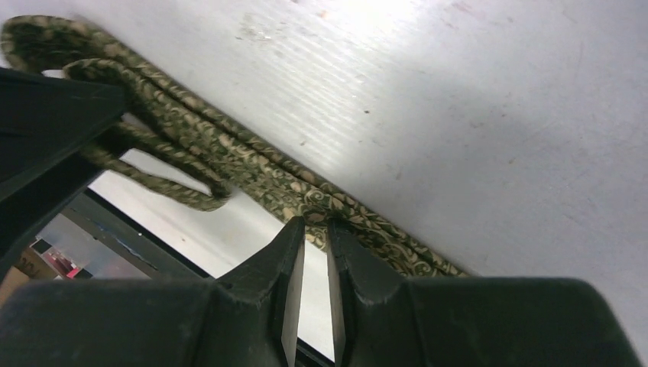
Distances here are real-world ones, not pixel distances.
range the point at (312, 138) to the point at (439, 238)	6.2 cm
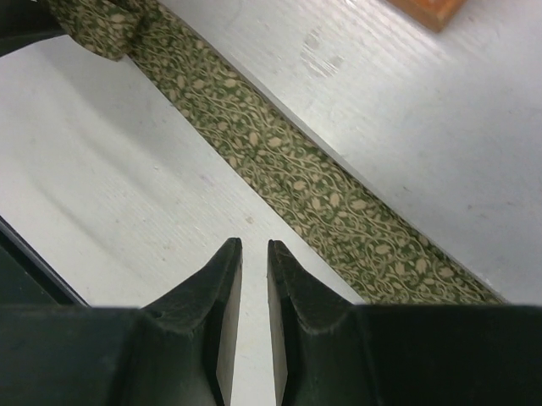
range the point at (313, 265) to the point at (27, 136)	26.9 cm
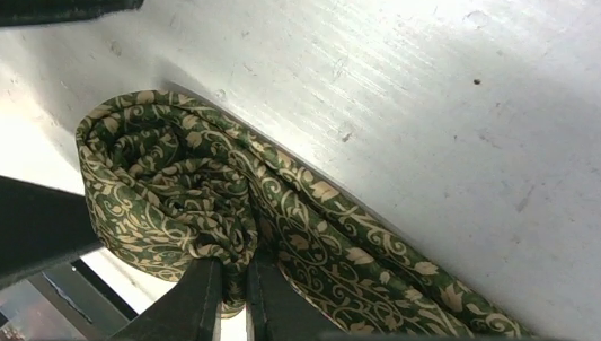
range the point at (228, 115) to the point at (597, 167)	8.6 cm
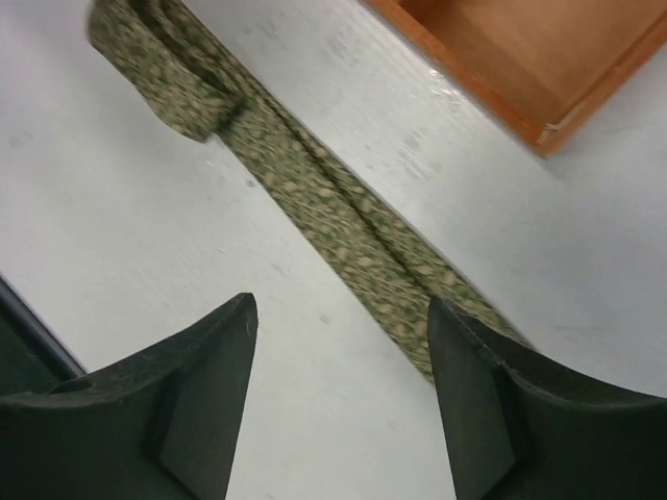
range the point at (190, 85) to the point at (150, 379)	20.8 cm
